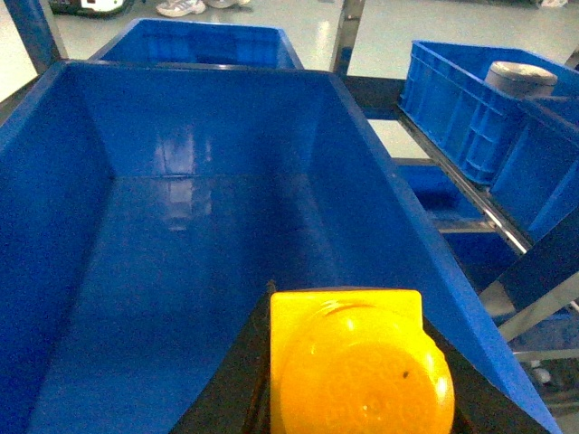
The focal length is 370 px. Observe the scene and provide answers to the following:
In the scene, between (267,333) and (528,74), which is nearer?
(267,333)

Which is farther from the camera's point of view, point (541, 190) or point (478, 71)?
point (478, 71)

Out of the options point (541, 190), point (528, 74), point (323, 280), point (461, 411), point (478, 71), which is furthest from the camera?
point (478, 71)

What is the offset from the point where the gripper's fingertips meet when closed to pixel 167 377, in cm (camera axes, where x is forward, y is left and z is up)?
(25.0, 13.4, -12.1)

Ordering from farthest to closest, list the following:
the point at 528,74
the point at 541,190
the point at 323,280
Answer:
1. the point at 528,74
2. the point at 541,190
3. the point at 323,280

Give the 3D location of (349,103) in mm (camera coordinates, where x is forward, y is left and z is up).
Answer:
(462, -64, 157)

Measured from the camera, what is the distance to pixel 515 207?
59.5 cm

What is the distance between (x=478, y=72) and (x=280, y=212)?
68.9cm

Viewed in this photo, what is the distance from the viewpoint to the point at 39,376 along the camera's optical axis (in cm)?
32.9

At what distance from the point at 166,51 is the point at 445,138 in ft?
2.07

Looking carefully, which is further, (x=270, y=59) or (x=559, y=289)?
(x=270, y=59)

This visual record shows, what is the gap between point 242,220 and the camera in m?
0.52

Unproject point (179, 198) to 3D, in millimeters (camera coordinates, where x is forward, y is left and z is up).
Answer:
(543, 176, 43)

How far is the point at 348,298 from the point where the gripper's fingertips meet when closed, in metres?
0.03

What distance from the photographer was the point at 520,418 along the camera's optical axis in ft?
0.20

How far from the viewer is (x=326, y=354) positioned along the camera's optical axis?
2.44 inches

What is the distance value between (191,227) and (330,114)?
247mm

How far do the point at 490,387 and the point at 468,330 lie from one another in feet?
0.57

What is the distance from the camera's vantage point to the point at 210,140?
1.830 ft

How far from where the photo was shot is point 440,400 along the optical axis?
60 mm

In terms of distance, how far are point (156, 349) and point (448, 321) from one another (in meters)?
0.28

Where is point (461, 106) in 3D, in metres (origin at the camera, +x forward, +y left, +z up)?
(0.696, -0.311, 0.233)

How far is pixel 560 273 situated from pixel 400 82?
73.8cm

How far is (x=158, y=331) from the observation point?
38.6 cm

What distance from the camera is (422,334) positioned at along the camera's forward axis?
65mm

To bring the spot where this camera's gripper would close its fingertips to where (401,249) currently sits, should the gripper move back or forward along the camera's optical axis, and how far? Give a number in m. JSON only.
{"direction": "forward", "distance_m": 0.208}

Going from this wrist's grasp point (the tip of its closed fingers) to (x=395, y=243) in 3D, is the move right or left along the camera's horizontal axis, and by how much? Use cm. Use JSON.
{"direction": "right", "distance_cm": 7.5}
